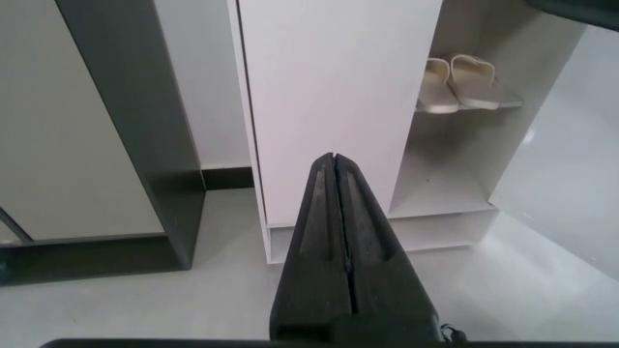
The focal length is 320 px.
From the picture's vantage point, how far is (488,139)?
61.8 cm

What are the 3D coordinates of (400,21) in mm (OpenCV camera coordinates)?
(106, -181, 363)

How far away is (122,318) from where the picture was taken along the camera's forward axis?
570mm

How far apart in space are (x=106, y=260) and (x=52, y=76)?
385 mm

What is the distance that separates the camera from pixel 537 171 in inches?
20.53

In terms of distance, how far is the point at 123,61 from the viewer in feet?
1.39

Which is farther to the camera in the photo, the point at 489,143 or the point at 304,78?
the point at 489,143

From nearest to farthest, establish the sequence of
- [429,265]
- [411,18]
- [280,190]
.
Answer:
[411,18], [280,190], [429,265]

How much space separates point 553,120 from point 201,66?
0.61 meters

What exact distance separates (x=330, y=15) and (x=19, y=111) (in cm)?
38.8

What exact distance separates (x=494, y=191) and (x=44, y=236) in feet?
2.64

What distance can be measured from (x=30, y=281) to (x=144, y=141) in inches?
15.96

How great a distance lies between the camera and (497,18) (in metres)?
0.58

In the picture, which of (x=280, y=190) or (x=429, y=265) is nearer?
(x=280, y=190)

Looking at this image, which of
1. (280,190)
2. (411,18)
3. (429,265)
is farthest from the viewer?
(429,265)

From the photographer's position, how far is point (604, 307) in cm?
61.5

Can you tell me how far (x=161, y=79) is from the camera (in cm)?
55.7

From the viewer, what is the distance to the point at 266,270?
2.116 feet

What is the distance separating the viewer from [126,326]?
56.0cm

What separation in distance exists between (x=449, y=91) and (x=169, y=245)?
578mm

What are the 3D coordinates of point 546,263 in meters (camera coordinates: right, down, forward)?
(0.518, 0.185, 0.681)

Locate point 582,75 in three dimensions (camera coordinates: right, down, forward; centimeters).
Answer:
(37.4, -14.0, 42.8)
